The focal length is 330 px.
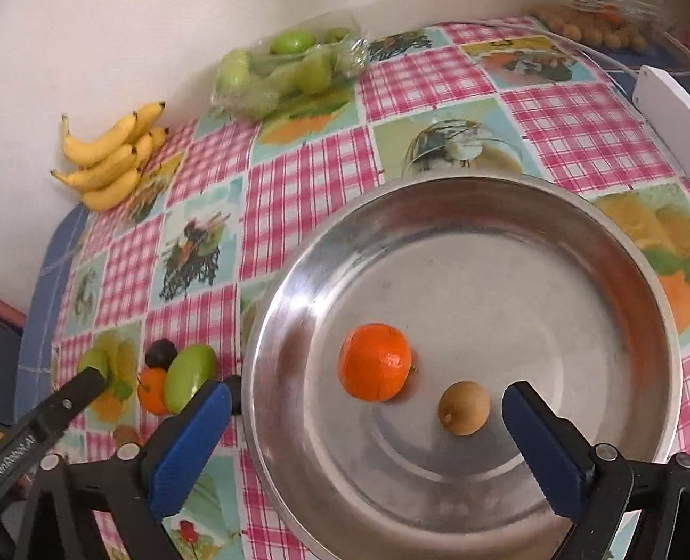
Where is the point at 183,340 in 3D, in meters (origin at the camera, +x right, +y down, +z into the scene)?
(-0.135, 0.049, 0.245)

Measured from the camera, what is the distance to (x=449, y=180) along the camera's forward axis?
17.7 cm

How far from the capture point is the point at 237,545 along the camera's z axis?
158mm

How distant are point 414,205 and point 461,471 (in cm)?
15.3

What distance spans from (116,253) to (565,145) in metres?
0.49

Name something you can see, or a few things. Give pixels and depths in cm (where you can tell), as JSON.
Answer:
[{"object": "white box", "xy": [682, 126]}, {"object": "steel bowl", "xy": [598, 229], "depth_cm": 13.4}, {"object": "small brown fruit", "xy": [463, 407], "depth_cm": 13.4}]

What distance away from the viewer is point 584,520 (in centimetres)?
3.9

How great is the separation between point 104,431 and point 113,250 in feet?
0.76

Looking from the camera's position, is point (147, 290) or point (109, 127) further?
point (109, 127)

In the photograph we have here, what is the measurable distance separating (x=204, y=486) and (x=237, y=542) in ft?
0.16

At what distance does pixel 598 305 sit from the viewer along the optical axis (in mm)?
140

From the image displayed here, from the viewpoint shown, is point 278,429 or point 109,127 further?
point 109,127

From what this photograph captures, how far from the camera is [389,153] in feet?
0.80

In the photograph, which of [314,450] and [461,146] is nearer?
[314,450]

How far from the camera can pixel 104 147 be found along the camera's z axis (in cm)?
36.0

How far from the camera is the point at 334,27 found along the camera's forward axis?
318 mm

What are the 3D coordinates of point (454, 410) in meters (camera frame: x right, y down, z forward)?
(0.050, 0.060, 0.136)

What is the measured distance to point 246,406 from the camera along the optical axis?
0.537 feet
